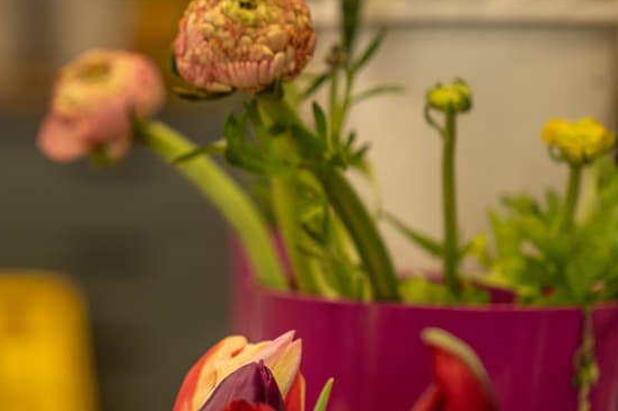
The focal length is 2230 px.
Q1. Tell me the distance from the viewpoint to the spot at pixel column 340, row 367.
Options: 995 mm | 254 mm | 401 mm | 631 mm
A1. 995 mm

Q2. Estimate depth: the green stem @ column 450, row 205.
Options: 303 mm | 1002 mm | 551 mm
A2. 1002 mm

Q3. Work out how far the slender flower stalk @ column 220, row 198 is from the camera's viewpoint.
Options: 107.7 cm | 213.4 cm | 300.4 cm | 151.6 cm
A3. 107.7 cm

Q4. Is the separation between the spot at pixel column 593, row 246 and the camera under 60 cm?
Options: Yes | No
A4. No

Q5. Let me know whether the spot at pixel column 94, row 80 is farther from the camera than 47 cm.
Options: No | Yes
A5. Yes

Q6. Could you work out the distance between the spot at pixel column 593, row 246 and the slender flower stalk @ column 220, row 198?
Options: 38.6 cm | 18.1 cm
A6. 18.1 cm

